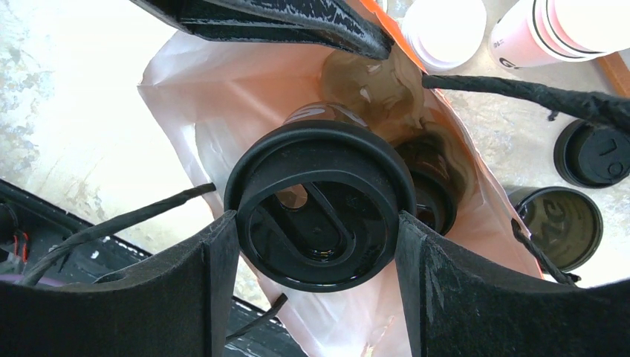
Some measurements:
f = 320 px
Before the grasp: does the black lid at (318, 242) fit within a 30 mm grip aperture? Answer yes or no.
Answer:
no
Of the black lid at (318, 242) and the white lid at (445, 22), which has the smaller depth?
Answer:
black lid
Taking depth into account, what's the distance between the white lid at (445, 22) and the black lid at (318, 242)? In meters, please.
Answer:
0.321
